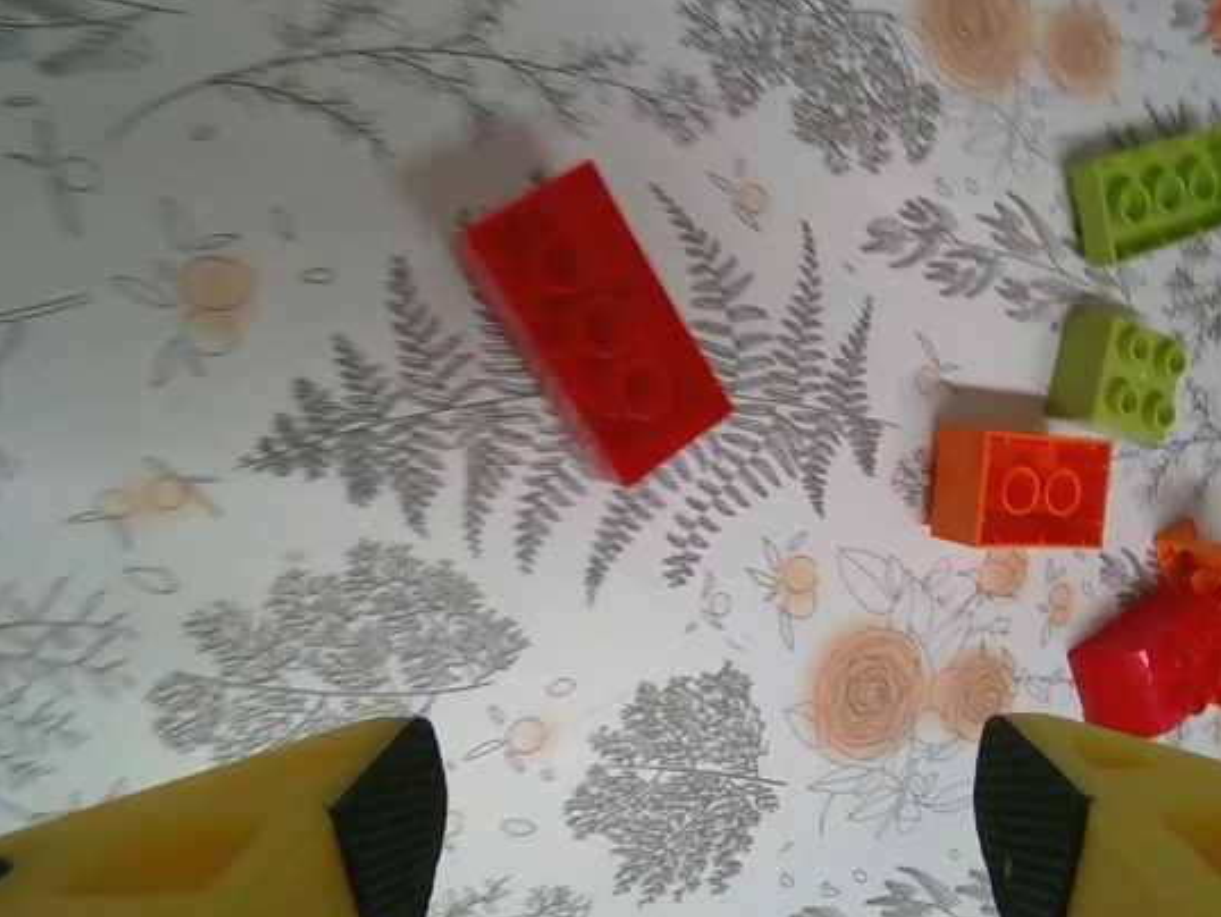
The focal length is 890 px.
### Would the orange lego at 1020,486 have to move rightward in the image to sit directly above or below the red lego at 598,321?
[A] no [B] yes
A

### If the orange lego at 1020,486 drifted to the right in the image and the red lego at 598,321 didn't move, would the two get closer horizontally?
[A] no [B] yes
A

